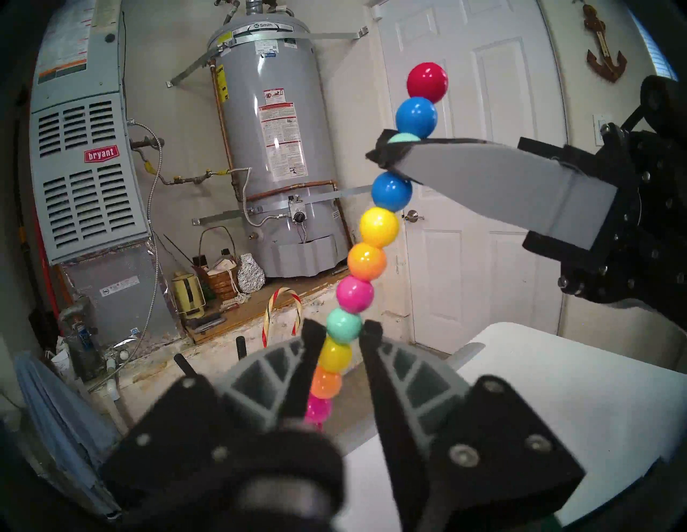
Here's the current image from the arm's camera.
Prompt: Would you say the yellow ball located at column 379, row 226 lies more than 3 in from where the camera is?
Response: yes

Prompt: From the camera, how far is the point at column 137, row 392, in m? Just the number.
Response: 0.818

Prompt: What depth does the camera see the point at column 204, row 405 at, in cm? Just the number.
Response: 6.9

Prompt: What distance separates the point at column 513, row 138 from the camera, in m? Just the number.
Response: 0.958

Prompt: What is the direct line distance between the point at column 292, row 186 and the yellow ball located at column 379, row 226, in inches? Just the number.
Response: 50.1

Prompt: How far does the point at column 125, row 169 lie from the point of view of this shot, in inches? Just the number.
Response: 29.6

